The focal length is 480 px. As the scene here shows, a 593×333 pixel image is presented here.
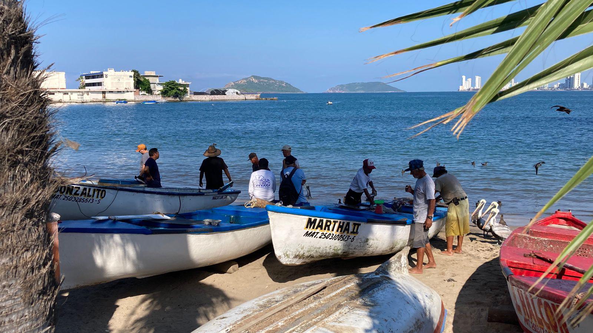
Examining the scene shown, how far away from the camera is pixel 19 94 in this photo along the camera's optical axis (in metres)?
3.78

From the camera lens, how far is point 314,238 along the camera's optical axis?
7848mm

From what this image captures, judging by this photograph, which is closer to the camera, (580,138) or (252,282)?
(252,282)

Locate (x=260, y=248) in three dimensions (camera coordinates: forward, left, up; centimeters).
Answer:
(920, 69, -156)

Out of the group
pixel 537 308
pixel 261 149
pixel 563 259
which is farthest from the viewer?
pixel 261 149

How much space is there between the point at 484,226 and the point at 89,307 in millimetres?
7541

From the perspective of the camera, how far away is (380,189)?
18.1 metres

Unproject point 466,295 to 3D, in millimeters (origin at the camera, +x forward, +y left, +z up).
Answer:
(7293, -2580, -1967)

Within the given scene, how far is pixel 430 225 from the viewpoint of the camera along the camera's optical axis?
816 centimetres

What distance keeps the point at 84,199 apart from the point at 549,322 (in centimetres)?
959

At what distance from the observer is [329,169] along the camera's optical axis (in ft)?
76.0

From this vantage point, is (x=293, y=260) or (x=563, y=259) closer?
(x=563, y=259)

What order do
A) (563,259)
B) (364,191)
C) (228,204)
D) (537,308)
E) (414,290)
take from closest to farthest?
(563,259)
(537,308)
(414,290)
(364,191)
(228,204)

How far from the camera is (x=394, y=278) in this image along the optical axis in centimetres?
659

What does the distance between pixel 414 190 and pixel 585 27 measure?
7438 mm

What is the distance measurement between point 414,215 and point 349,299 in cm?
310

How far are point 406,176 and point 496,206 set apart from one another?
405 inches

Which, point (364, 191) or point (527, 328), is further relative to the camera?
point (364, 191)

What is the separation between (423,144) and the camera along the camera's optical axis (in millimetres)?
34938

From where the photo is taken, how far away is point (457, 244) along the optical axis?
9.61 meters

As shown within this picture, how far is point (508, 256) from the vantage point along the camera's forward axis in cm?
671

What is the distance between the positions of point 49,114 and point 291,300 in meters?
3.26

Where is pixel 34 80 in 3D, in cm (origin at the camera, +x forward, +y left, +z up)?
(397, 217, 72)
